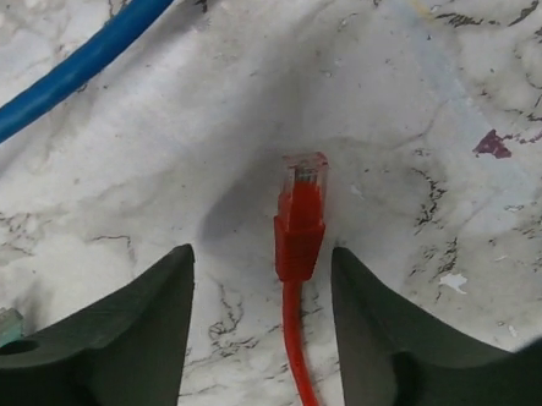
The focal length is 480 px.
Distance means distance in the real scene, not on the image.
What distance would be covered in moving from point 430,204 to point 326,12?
61 mm

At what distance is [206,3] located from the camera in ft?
0.40

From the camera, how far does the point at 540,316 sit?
15.0cm

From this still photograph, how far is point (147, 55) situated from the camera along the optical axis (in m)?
0.13

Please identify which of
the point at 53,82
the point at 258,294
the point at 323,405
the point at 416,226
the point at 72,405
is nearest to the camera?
the point at 72,405

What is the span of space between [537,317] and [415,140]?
73 millimetres

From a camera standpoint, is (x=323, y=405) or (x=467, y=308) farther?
(x=323, y=405)

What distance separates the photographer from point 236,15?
123 millimetres

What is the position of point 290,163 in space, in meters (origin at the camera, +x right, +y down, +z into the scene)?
(0.006, -0.012, 0.141)

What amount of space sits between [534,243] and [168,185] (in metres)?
0.11

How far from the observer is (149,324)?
98 mm

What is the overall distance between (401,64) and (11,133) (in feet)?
0.31

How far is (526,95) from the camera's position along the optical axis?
0.391 ft

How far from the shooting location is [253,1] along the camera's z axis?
121mm

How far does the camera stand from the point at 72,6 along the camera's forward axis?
0.428 feet

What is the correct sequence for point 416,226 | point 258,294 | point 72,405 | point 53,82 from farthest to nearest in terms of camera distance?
point 258,294
point 416,226
point 53,82
point 72,405

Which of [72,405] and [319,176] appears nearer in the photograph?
[72,405]

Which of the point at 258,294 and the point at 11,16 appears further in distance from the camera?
the point at 258,294

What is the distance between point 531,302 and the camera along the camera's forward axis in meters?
0.15

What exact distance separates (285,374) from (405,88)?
4.58 inches

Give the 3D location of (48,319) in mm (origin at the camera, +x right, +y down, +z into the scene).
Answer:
(-89, 47, 194)

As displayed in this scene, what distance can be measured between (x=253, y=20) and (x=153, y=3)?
3.5 cm

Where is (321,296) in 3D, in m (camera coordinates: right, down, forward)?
(0.017, 0.032, 0.162)
